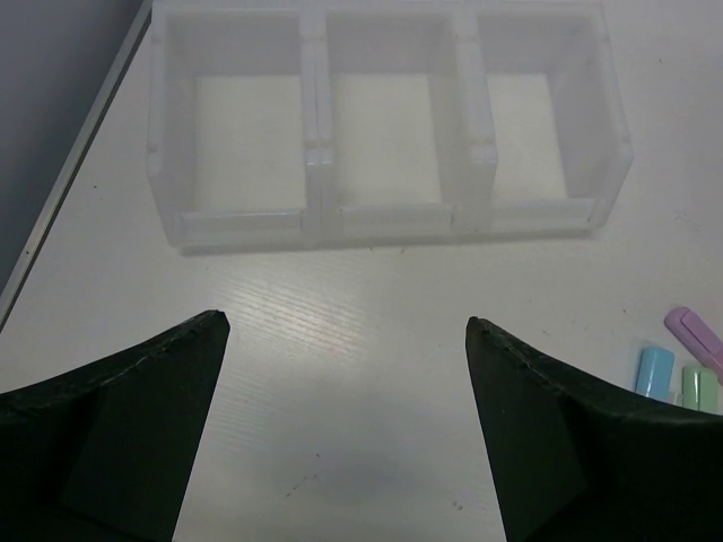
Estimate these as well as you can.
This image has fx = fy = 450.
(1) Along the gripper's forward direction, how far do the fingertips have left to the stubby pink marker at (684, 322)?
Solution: about 13.1 cm
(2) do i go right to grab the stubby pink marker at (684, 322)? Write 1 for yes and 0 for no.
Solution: 1
